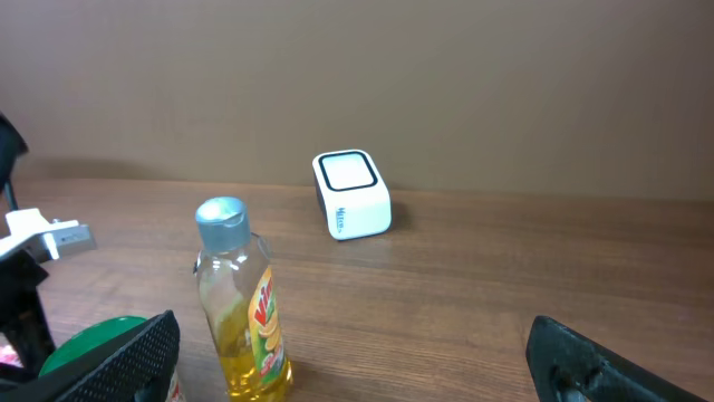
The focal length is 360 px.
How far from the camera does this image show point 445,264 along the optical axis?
43.5 cm

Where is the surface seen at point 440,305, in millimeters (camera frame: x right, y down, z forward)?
(89, 108, 372)

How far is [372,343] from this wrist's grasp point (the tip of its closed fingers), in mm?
256

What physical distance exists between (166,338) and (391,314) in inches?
11.73

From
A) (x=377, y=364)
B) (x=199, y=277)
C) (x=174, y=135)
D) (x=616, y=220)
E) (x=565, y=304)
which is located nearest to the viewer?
(x=199, y=277)

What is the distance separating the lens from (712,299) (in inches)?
14.14

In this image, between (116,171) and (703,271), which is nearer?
(703,271)

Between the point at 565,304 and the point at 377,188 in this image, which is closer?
the point at 565,304

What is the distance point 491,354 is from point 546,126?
0.371 meters

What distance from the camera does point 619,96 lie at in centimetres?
49.9

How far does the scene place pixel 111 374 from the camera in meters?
0.069

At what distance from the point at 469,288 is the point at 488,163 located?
0.852 feet

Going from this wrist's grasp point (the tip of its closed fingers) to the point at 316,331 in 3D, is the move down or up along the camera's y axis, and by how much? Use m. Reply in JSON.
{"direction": "down", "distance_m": 0.091}

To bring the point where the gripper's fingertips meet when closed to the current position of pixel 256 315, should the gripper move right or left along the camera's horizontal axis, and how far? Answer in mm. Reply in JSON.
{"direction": "left", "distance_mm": 64}

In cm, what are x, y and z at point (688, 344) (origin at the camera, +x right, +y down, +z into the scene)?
(29.2, 12.6, 31.2)

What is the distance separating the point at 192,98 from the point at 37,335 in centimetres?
46.6

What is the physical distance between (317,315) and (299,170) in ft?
1.133

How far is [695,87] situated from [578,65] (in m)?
0.150

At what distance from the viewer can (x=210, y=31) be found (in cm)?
57.9

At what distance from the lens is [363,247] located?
47.7 cm

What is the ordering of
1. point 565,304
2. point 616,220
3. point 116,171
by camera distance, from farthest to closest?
point 116,171 → point 616,220 → point 565,304

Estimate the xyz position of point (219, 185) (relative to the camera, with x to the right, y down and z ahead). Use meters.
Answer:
(-0.256, -0.027, 0.691)

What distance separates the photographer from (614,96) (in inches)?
19.69

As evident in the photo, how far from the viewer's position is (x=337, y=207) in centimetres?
47.1

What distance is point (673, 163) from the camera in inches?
20.59

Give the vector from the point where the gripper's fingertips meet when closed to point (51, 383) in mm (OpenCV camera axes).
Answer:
(-50, -4, -35)
